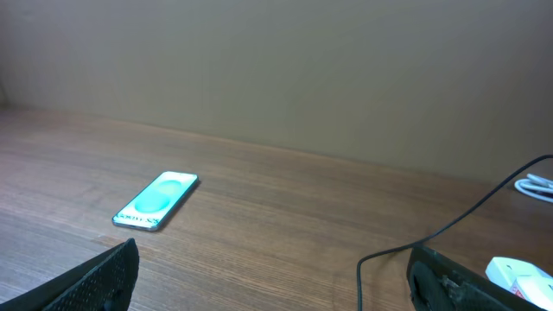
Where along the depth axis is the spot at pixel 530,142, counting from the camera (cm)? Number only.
51.0
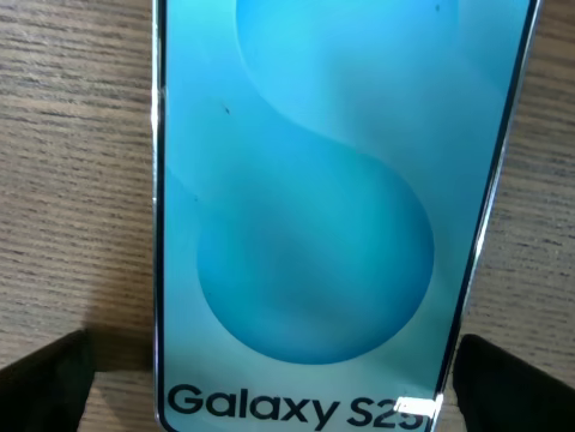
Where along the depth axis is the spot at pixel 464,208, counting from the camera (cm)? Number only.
8.3
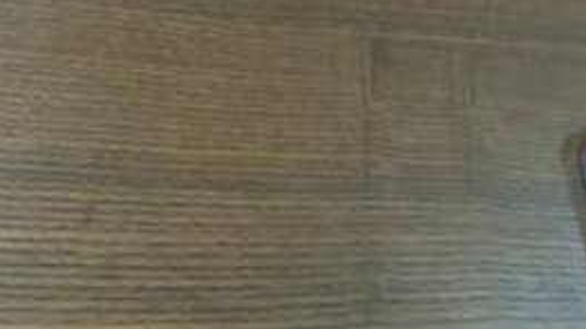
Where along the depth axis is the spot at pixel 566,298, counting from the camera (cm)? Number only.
23.8
